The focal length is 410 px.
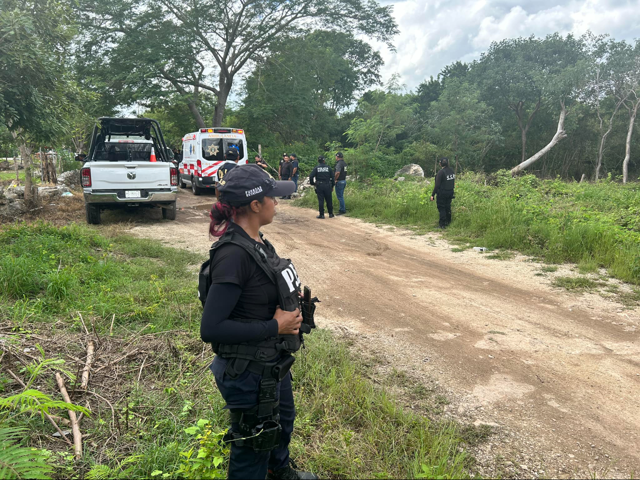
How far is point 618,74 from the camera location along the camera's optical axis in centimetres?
2877

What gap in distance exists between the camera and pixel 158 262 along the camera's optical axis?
663 centimetres

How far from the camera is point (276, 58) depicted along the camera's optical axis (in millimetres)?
23609

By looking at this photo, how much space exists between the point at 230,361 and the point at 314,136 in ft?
99.9

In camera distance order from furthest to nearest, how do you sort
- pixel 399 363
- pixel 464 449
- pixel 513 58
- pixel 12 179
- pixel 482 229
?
1. pixel 513 58
2. pixel 12 179
3. pixel 482 229
4. pixel 399 363
5. pixel 464 449

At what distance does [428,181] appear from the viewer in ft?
50.2

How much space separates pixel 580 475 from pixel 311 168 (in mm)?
21036

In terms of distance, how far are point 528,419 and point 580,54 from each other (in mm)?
38731

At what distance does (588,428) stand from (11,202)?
42.7 ft

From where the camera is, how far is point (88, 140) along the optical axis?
2245 centimetres

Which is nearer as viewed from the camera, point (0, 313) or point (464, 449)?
point (464, 449)

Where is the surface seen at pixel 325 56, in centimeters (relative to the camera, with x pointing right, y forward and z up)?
(34, 2475, 1104)

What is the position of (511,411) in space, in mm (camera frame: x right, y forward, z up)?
(1419, 3055, -1271)

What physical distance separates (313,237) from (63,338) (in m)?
6.00

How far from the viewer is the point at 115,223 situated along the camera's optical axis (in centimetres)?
1012

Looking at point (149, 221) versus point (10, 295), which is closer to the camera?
point (10, 295)

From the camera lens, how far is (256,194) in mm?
1938

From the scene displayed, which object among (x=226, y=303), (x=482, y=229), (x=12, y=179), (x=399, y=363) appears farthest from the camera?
(x=12, y=179)

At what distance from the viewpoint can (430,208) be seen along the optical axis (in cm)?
1077

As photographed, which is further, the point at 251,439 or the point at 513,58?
the point at 513,58

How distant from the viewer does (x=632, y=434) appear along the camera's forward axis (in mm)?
2785

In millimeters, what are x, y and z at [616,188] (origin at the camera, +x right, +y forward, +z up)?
(9960, 13828, 1719)

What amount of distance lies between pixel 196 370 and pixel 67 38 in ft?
22.9
